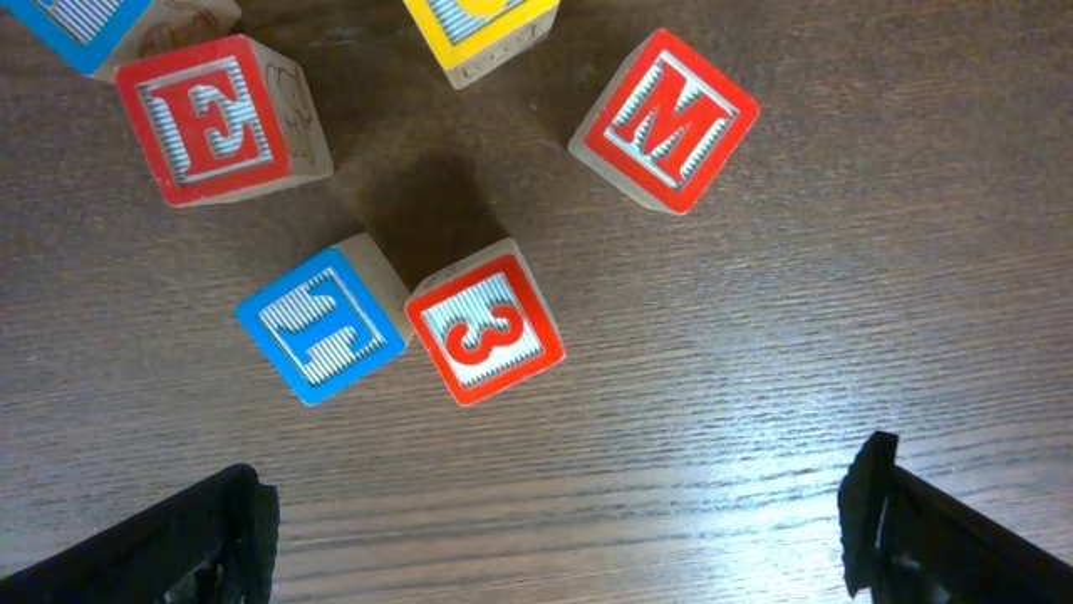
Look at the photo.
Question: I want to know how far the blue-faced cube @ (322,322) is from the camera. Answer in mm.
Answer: Roughly 129mm.

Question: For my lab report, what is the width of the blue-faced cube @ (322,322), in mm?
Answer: roughly 37mm

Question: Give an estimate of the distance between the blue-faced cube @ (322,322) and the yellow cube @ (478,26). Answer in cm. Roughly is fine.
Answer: About 8cm, straight-line.

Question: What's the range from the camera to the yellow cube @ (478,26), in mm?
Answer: The camera is 116mm from the yellow cube @ (478,26).

